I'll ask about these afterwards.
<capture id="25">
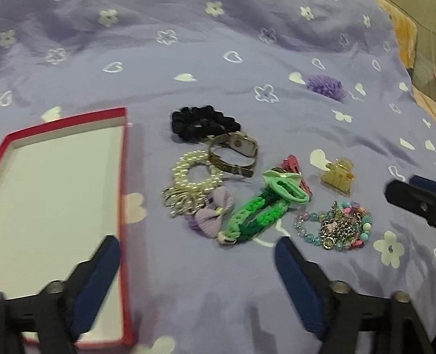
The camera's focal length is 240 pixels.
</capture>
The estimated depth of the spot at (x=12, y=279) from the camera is 151 mm.
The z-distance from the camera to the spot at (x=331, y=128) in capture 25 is 342 mm.
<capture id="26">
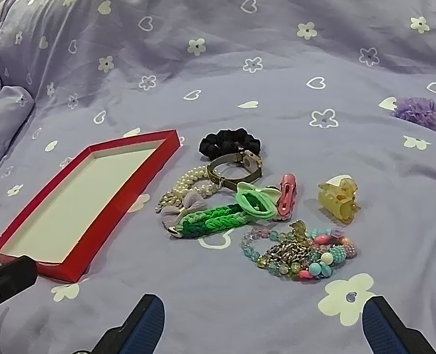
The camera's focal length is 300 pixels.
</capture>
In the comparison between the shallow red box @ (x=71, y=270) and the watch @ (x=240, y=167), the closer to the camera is the shallow red box.
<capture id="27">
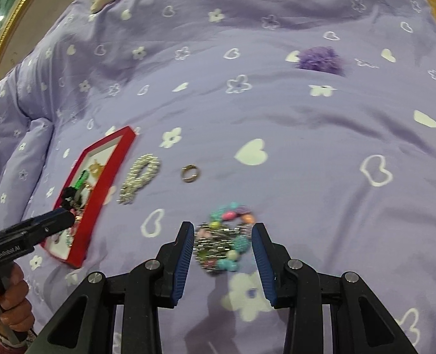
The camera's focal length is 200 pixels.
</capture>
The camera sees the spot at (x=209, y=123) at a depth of 286 mm.
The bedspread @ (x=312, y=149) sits 189 mm from the camera.
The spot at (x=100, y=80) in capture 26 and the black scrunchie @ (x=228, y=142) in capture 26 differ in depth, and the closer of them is the black scrunchie @ (x=228, y=142) in capture 26.
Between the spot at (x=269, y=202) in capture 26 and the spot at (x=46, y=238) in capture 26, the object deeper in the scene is the spot at (x=46, y=238) in capture 26.
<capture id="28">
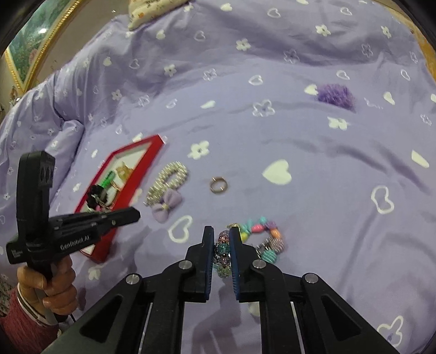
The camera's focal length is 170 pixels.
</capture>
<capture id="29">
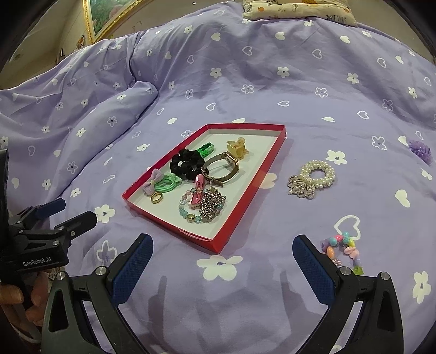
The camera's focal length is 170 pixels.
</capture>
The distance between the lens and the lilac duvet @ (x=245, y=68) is 464 mm.
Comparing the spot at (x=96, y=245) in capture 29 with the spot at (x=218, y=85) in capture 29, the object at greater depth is the spot at (x=218, y=85) in capture 29.
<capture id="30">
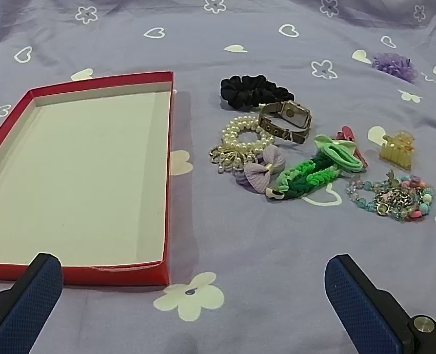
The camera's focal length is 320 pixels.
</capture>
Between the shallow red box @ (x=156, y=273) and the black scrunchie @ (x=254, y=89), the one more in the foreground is the shallow red box.
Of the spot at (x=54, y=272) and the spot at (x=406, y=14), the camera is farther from the spot at (x=406, y=14).
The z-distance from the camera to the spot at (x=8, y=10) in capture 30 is 447 mm.
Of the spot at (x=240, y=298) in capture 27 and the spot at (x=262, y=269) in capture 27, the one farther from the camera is the spot at (x=240, y=298) in capture 27.
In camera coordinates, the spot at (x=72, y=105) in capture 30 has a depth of 391 mm.
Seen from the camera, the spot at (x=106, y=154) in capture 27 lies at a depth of 409 mm.
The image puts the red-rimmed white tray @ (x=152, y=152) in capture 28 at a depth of 346 mm.
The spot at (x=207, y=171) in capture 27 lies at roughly 233 mm from the camera.
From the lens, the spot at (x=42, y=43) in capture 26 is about 711 mm away.
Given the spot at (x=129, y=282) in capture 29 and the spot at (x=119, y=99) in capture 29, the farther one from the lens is the spot at (x=119, y=99) in capture 29.
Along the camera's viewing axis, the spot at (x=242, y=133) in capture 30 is 345 mm out.
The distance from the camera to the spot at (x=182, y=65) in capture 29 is 546 mm.
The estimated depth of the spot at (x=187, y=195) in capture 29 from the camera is 262 mm.
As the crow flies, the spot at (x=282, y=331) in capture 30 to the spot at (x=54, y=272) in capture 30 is 135 mm.
